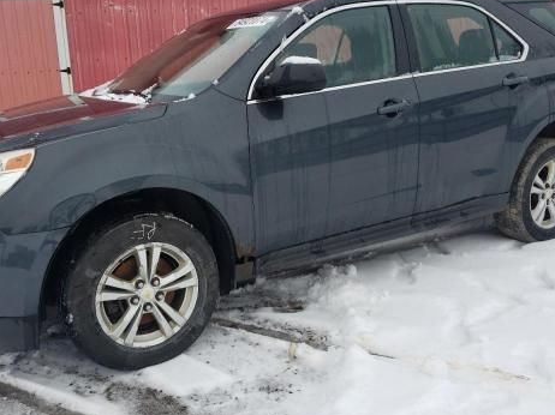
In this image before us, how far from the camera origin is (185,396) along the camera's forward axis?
2.52 meters

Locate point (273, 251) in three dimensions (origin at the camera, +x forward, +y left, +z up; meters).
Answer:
(3.02, 0.02, -0.23)

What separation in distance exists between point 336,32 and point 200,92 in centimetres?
93

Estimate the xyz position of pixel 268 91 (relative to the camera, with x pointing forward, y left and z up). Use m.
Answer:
(2.86, 0.05, 0.59)

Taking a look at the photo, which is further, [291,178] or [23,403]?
[291,178]

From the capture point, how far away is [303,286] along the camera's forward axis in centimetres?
363

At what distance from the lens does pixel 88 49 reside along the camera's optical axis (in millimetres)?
7269

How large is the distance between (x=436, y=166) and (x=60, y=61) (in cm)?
559

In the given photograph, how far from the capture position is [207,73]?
2942 millimetres

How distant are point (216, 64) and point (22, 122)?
3.40 feet

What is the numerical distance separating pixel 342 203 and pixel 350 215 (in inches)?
3.9

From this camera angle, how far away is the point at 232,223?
2825mm

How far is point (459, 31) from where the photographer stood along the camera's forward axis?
369 centimetres

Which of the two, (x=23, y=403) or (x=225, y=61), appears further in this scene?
(x=225, y=61)

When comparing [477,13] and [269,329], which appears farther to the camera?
[477,13]

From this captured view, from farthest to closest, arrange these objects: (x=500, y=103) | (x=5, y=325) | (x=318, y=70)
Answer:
(x=500, y=103) > (x=318, y=70) > (x=5, y=325)

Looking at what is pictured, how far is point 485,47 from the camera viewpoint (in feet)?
12.3

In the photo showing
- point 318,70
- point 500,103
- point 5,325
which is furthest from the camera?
point 500,103

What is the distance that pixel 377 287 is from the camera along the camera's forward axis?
3.53m

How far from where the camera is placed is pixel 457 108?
11.4 feet

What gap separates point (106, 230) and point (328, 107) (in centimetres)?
134

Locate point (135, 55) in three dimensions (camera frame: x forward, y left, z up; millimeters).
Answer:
(7456, 1917, 2047)

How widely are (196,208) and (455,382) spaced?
1.46m
